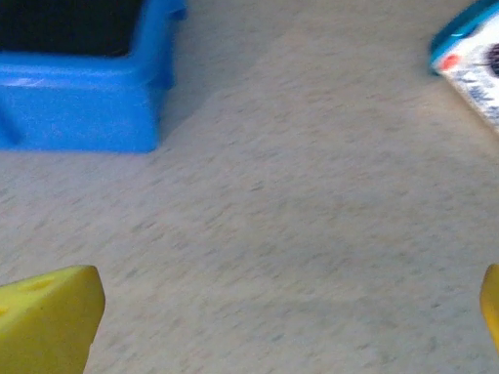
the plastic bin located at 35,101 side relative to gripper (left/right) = Left
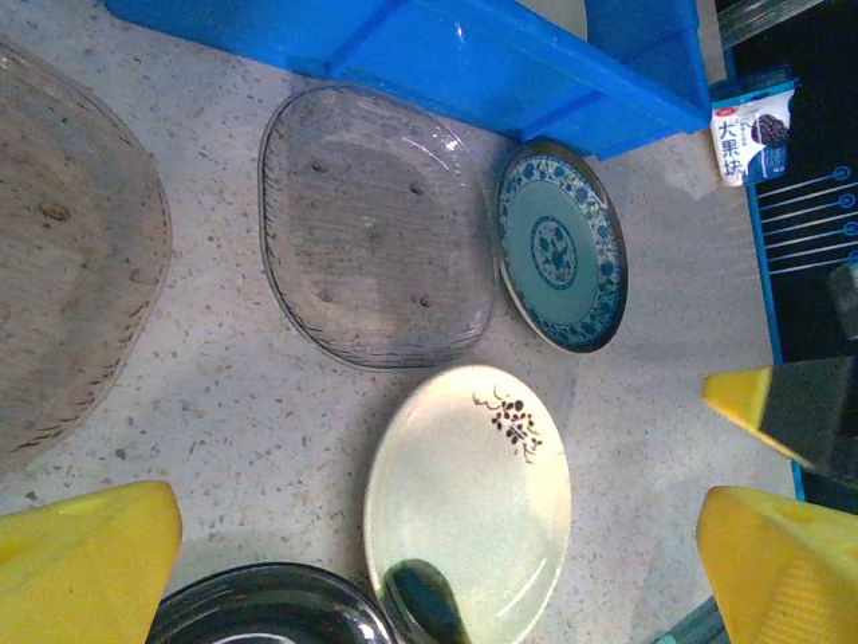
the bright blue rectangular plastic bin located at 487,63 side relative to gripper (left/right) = Right
